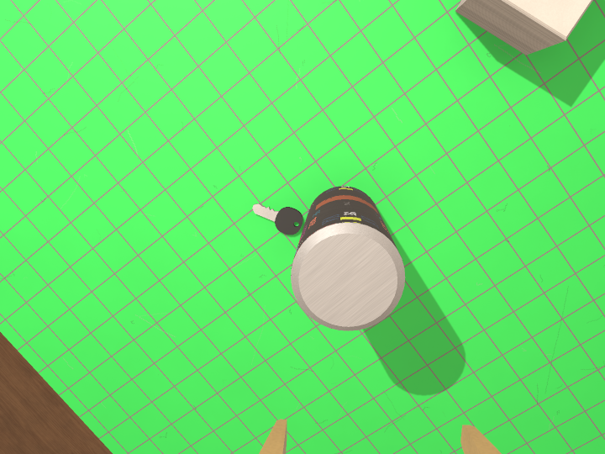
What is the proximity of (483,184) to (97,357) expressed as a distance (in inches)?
13.23

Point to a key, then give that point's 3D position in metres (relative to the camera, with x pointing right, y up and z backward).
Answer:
(281, 218), at (-0.015, 0.007, -0.335)

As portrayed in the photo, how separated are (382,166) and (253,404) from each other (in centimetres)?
22.2

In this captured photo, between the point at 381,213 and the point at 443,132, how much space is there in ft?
0.235

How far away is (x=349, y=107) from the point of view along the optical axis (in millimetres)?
318

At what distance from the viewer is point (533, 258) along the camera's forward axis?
33.2 centimetres

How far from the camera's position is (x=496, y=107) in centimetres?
31.1

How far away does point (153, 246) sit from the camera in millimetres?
351

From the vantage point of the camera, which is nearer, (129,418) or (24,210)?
(24,210)

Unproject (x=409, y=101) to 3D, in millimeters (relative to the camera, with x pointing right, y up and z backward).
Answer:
(75, 88, -314)

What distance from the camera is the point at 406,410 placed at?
0.367 metres

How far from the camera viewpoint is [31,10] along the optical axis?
319 millimetres

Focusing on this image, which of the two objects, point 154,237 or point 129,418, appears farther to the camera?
point 129,418

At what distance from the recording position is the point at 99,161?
0.339 m

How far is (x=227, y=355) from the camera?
14.47 inches

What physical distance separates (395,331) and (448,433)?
10.0cm

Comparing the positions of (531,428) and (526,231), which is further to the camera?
(531,428)

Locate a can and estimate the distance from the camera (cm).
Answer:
[346,262], 20.4 cm

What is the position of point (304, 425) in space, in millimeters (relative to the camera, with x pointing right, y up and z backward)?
(2, -166, -377)
